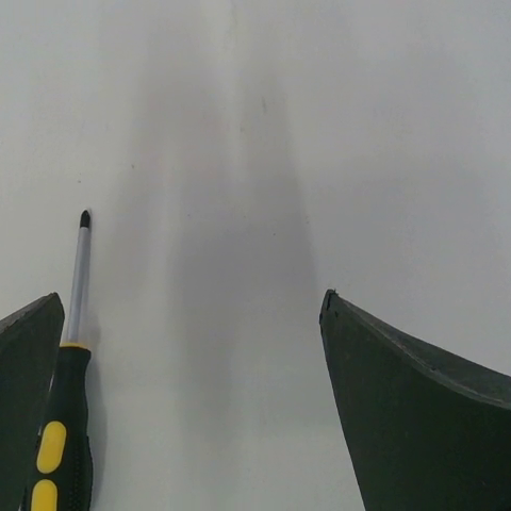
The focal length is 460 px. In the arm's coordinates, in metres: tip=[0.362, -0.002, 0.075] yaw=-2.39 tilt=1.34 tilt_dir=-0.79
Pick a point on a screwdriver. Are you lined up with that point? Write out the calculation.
Screwdriver: at (58, 490)
Spot straight below the gripper: (207, 355)
Error right in the image ≈ -0.054 m
Error up in the image ≈ -0.055 m
Image right, in the arm's axes = (cos(yaw), sin(yaw)) = (cos(-2.39), sin(-2.39)) = (-0.731, -0.683)
Image up, in the arm's axes = (-sin(yaw), cos(yaw)) = (0.683, -0.731)
Move = error right × image right + error up × image up = -0.054 × (-0.731, -0.683) + (-0.055) × (0.683, -0.731) = (0.002, 0.077) m
Goal = tip + move = (0.362, -0.002) + (0.002, 0.077) = (0.364, 0.075) m
Distance to move = √(0.002² + 0.077²) = 0.077 m
Lined up (within 0.02 m)? 0.077 ≥ 0.02, so no
